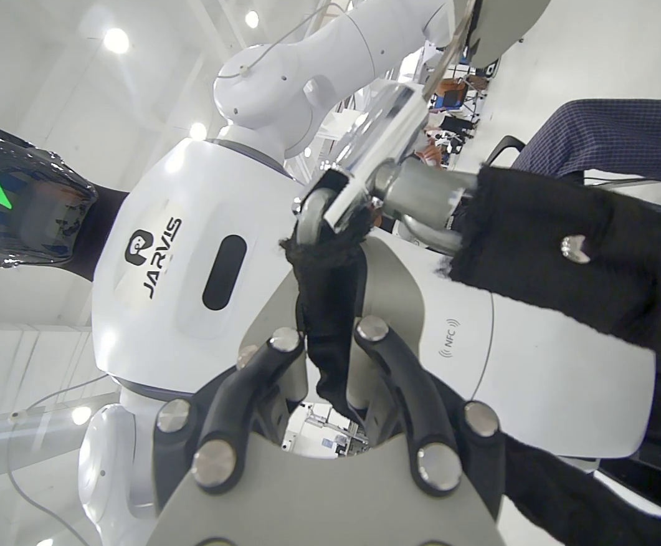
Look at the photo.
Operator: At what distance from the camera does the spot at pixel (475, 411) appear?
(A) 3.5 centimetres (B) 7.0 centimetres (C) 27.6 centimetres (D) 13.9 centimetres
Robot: B
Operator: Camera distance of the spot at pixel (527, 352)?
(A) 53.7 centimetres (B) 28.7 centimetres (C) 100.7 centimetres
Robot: B
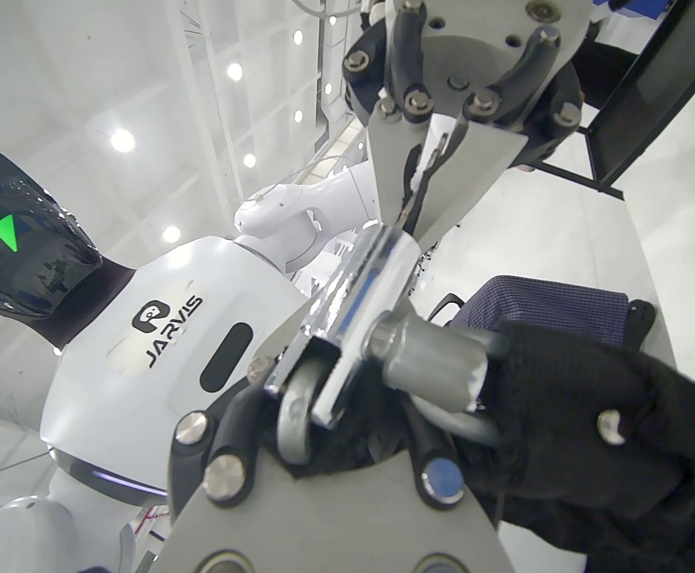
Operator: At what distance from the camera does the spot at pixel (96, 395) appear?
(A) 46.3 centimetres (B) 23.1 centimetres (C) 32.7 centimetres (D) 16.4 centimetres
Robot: B
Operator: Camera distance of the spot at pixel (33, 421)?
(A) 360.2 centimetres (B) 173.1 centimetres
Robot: A
